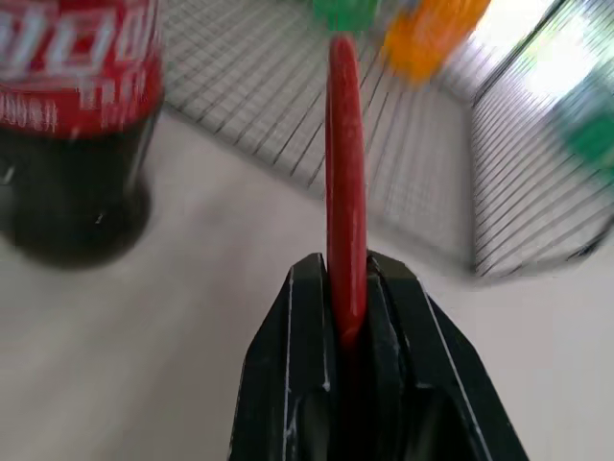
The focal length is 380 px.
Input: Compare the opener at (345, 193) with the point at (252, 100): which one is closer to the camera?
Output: opener at (345, 193)
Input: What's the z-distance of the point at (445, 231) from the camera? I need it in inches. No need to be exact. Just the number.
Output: 10
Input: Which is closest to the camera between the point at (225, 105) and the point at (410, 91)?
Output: point at (225, 105)
